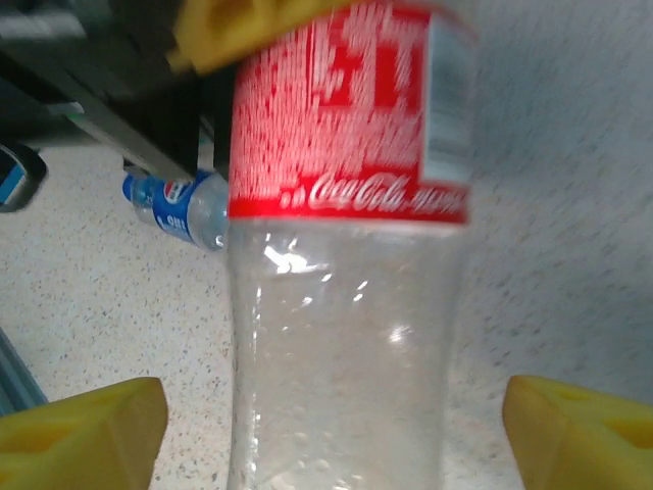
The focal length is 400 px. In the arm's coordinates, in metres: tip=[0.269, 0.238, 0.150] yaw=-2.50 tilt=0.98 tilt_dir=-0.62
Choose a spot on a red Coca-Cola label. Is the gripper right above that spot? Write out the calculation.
Red Coca-Cola label: at (347, 113)
Going straight down, the gripper lands at: (333, 397)
Gap right in the picture ≈ 0.019 m
Gap up in the picture ≈ 0.050 m
Picture right, in the arm's axes = (cos(yaw), sin(yaw)) = (cos(-2.50), sin(-2.50)) = (-0.801, -0.598)
Picture up, in the arm's axes = (-sin(yaw), cos(yaw)) = (0.598, -0.801)
Move = gap right · picture right + gap up · picture up = 0.019 · (-0.801, -0.598) + 0.050 · (0.598, -0.801) = (0.015, -0.051) m
Target = tip + move = (0.269, 0.238) + (0.015, -0.051) = (0.284, 0.187) m
Length of the move = √(0.015² + (-0.051)²) = 0.053 m
Lined up (within 0.02 m)? 0.053 ≥ 0.02, so no
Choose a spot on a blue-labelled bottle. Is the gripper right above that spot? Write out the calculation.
Blue-labelled bottle: at (179, 209)
Going straight down, the gripper lands at: (333, 397)
Gap right in the picture ≈ -0.150 m
Gap up in the picture ≈ 0.135 m
Picture right, in the arm's axes = (cos(yaw), sin(yaw)) = (cos(-2.50), sin(-2.50)) = (-0.801, -0.598)
Picture up, in the arm's axes = (-sin(yaw), cos(yaw)) = (0.598, -0.801)
Move = gap right · picture right + gap up · picture up = -0.150 · (-0.801, -0.598) + 0.135 · (0.598, -0.801) = (0.201, -0.018) m
Target = tip + move = (0.269, 0.238) + (0.201, -0.018) = (0.470, 0.220) m
Length of the move = √(0.201² + (-0.018)²) = 0.202 m
Lined up (within 0.02 m)? 0.202 ≥ 0.02, so no
